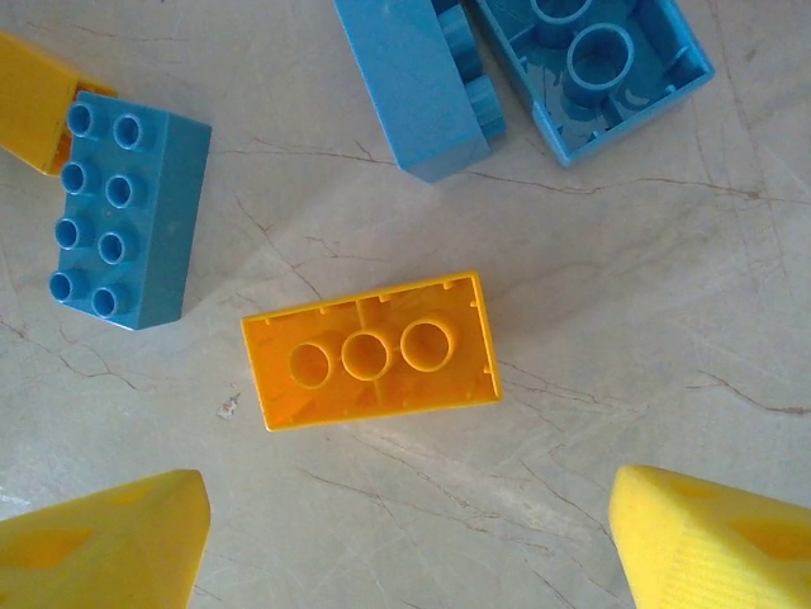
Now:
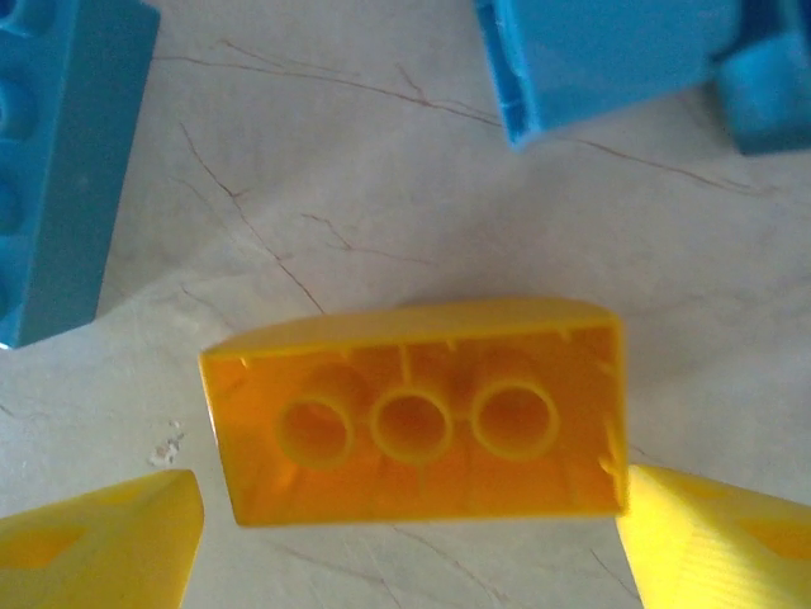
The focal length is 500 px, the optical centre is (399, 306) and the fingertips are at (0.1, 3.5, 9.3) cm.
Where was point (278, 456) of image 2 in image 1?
[291, 383]
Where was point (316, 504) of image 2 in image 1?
[315, 412]
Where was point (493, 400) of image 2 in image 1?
[412, 332]
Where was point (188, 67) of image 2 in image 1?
[235, 156]
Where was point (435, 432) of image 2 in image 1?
[382, 360]
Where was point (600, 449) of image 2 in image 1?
[481, 361]
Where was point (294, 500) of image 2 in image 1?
[302, 411]
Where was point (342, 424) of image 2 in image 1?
[326, 357]
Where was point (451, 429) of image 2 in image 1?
[389, 354]
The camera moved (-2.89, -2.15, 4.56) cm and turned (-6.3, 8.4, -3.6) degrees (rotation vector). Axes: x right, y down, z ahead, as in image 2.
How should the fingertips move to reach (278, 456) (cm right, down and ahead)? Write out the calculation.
In image 1: (291, 383)
Lens distortion: small
Without the rotation = (291, 383) rotated by (6.3, -8.4, 3.6) degrees = (210, 320)
Shift in y = 320 - 456 = -136 px
Pixels from centre = 320 - 306 = 14 px
Depth = (focal length * move down - pixels from centre * move ahead) / shift = (500 * (-2.15) - 14 * 4.56) / (-136) = (-1075 - 63.84) / (-136) = -1138.84 / (-136) = 8.4 cm
Right of the camera = (x - centre x) * depth / focal length = (278 - 399) * 8.4 / 500 = -2.0 cm
Down from the camera = (y - centre y) * depth / focal length = (456 - 306) * 8.4 / 500 = 2.5 cm
From the fingertips = (right, down, depth) - fingertips = (-2.0, 2.5, 8.4) - (0.1, 3.5, 9.3) = (-2.1, -1.0, -0.9) cm
Between the fingers? maybe
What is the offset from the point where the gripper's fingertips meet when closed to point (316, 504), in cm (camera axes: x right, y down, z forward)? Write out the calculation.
In image 1: (315, 412)
Lens distortion: small
Without the rotation = (315, 412) rotated by (6.3, -8.4, 3.6) degrees = (234, 351)
Shift in y = 351 - 504 = -153 px
Pixels from centre = 351 - 306 = 45 px
Depth = (focal length * move down - pixels from centre * move ahead) / shift = (500 * (-2.15) - 45 * 4.56) / (-153) = (-1075 - 205.2) / (-153) = -1280.2 / (-153) = 8.4 cm
Right of the camera = (x - centre x) * depth / focal length = (316 - 399) * 8.4 / 500 = -1.4 cm
Down from the camera = (y - centre y) * depth / focal length = (504 - 306) * 8.4 / 500 = 3.3 cm
From the fingertips = (right, down, depth) - fingertips = (-1.4, 3.3, 8.4) - (0.1, 3.5, 9.3) = (-1.5, -0.2, -0.9) cm
Between the fingers? yes
